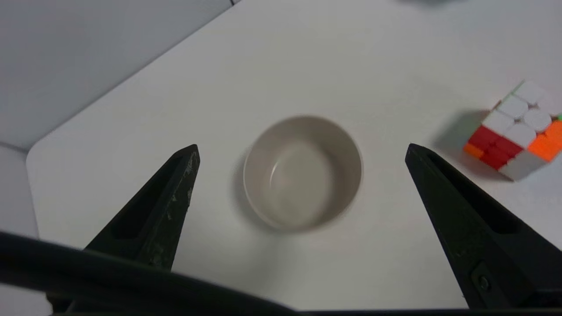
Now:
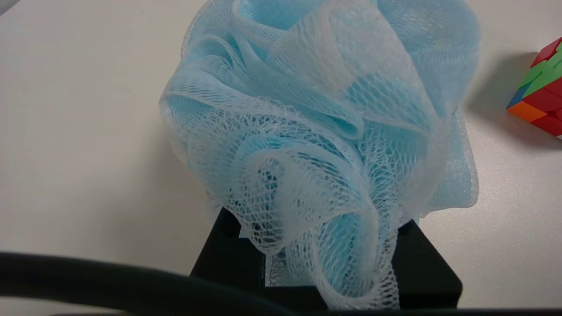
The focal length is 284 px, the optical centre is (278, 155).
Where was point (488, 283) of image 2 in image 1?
[437, 272]
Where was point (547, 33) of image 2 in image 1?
[497, 97]
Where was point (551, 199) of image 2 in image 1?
hidden
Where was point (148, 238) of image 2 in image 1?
[205, 216]
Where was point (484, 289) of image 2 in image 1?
[434, 277]
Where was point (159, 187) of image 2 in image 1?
[216, 183]
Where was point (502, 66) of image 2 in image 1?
[462, 118]
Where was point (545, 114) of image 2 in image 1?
[483, 152]
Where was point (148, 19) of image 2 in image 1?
[224, 77]
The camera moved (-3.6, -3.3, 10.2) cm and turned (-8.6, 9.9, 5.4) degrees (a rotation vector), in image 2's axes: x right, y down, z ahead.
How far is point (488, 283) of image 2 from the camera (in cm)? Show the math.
Match in image 1: (437, 272)
Lens distortion: small
Corrected for the turn = (437, 272) rotated by (8.6, -9.9, -5.4) degrees = (380, 207)
Parallax in x = 380 − 488 = -108 px
Pixels from centre = 380 − 278 = 102 px
Depth = (focal length × move right − pixels from centre × move ahead) ÷ parallax = (284 × (-3.6) − 102 × 10.2) ÷ (-108) = (-1022.4 − 1040.4) ÷ (-108) = -2062.8 ÷ (-108) = 19.1 cm
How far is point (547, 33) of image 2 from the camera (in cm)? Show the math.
Match in image 1: (497, 97)
Lens distortion: small
Corrected for the turn = (497, 97) rotated by (8.6, -9.9, -5.4) degrees = (427, 42)
Parallax in x = 427 − 547 = -120 px
Pixels from centre = 427 − 278 = 149 px
Depth = (focal length × move right − pixels from centre × move ahead) ÷ parallax = (284 × (-3.6) − 149 × 10.2) ÷ (-120) = (-1022.4 − 1519.8) ÷ (-120) = -2542.2 ÷ (-120) = 21.2 cm
